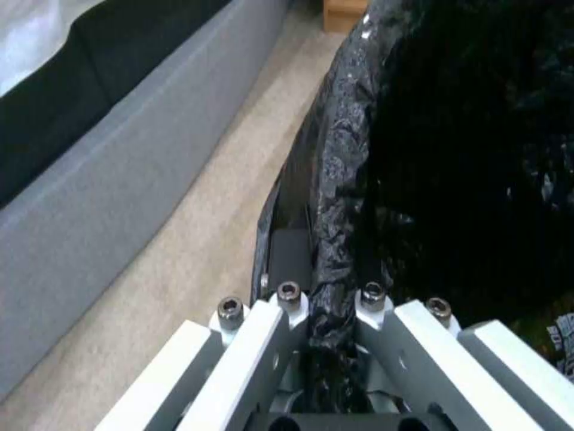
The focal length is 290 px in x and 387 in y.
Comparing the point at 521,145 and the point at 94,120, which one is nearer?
the point at 521,145

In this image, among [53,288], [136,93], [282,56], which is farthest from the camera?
[282,56]

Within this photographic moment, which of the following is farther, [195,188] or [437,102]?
[195,188]

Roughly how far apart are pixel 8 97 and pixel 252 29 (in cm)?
56.0

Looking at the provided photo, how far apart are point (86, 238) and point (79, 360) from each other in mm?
144

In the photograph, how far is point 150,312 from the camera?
0.487 m

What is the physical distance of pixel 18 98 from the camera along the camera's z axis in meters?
0.342

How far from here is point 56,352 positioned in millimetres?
465

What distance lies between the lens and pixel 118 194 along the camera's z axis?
0.488 m

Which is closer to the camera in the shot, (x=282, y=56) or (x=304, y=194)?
(x=304, y=194)

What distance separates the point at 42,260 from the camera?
0.415m

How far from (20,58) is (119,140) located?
0.499ft

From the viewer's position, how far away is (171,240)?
566mm

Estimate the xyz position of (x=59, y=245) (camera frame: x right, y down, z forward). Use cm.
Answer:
(-34.0, 2.9, 42.8)

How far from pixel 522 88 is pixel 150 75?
54.1cm

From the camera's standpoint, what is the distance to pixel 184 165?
1.988 ft

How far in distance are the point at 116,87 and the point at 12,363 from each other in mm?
343

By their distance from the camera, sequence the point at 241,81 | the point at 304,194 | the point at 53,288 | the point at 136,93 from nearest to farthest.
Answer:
the point at 304,194, the point at 53,288, the point at 136,93, the point at 241,81

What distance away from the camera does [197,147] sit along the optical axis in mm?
631

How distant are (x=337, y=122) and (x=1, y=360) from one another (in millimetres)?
549

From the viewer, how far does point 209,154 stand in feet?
2.214

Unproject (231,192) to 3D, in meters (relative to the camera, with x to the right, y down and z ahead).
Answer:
(-0.121, -0.041, 0.616)

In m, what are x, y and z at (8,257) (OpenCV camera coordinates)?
(-0.368, 0.038, 0.379)
